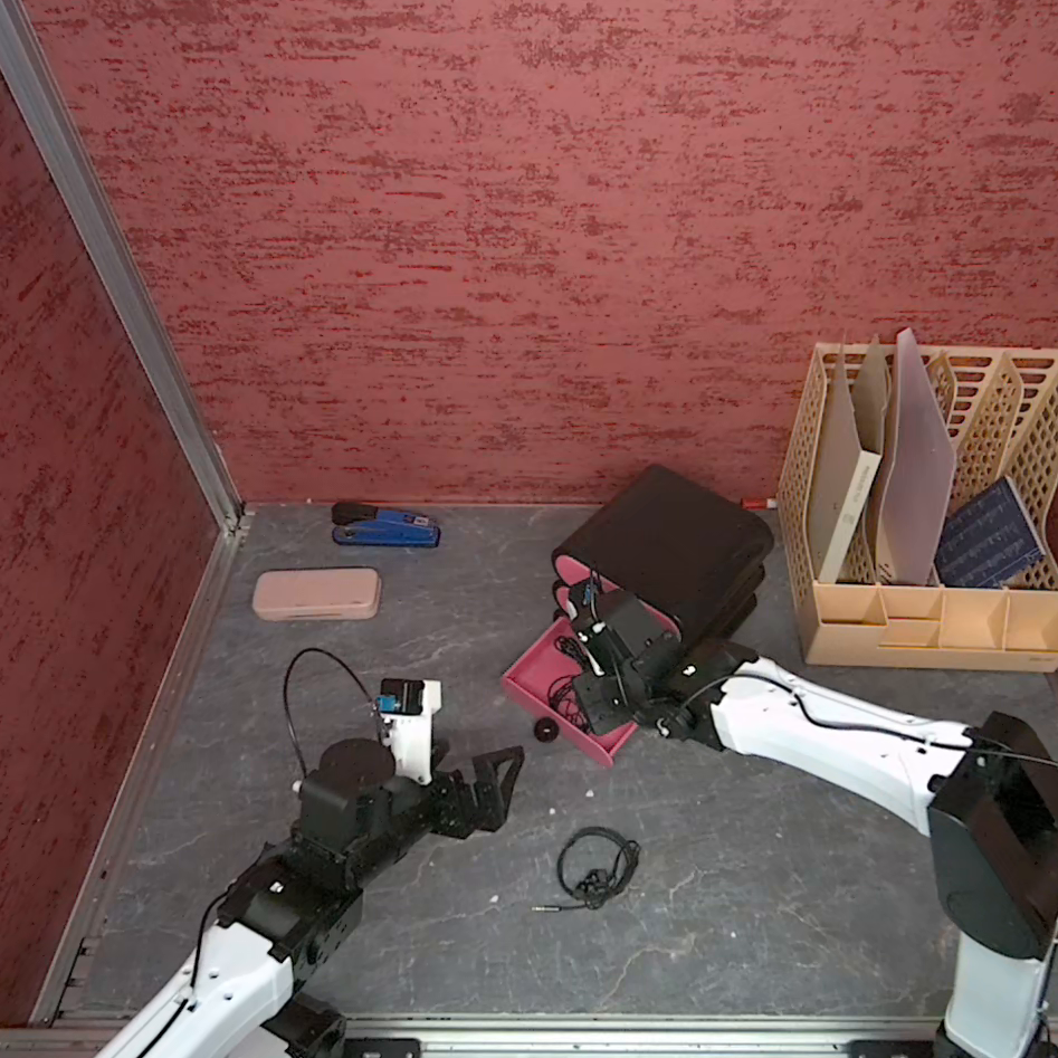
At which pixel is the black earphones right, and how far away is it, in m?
(591, 892), 0.866 m
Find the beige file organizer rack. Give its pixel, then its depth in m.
(918, 493), 1.033 m
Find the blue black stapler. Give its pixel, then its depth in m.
(355, 523), 1.175 m
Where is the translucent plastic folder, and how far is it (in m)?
(918, 488), 1.033 m
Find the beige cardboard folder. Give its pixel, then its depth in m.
(848, 468), 0.887 m
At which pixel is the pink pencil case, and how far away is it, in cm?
(280, 594), 110.8 cm
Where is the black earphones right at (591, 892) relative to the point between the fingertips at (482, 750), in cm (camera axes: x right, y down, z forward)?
11.0, 16.3, 5.6
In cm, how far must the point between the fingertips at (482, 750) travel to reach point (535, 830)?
16.0
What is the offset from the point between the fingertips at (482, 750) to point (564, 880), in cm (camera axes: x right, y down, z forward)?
8.1, 15.6, 6.9
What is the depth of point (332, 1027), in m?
0.668
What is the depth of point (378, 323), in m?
1.023
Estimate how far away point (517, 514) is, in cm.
123.4
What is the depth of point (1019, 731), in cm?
50.5
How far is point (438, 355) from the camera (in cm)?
106.3
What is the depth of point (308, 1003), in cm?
68.7
